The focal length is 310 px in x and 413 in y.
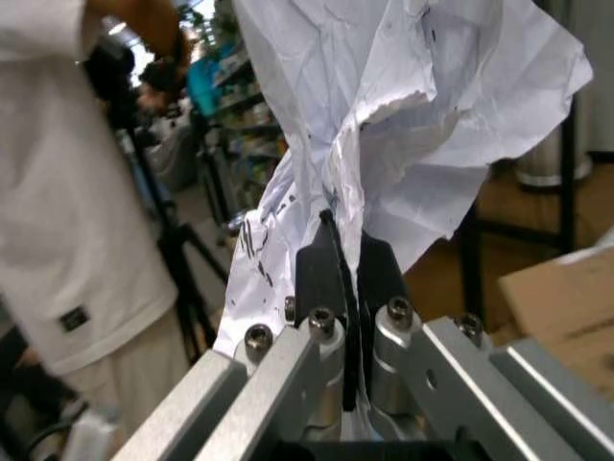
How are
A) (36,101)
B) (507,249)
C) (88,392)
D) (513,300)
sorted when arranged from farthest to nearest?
(507,249)
(88,392)
(36,101)
(513,300)

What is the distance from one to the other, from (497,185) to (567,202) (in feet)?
3.273

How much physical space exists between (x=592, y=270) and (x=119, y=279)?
71.5 cm

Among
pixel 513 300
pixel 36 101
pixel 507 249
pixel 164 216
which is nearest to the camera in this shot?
pixel 513 300

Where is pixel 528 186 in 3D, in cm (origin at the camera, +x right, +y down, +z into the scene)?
(153.3, -23.2, 211.6)

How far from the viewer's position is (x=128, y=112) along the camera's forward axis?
2.425ft

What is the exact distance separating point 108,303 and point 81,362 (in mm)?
106

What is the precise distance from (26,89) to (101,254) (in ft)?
0.770

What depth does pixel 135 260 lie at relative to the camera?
614mm

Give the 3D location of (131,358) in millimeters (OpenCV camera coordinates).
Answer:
(-356, 196, 635)

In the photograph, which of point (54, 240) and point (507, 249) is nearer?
point (54, 240)

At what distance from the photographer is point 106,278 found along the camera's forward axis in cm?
59.0

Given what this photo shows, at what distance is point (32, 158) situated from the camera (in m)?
0.530

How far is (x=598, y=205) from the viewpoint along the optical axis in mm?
1808

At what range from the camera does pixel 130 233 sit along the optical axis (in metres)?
0.611

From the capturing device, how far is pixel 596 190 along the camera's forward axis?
6.261 ft

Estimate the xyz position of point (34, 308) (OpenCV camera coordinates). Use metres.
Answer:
(-0.509, 0.108, 0.578)

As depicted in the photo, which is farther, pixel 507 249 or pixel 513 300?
pixel 507 249

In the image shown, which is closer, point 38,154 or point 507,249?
point 38,154

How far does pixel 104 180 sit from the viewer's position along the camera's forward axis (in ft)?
1.915

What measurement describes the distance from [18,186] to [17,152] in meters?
0.045

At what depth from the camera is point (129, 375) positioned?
2.099ft

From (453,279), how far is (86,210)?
5.719 ft
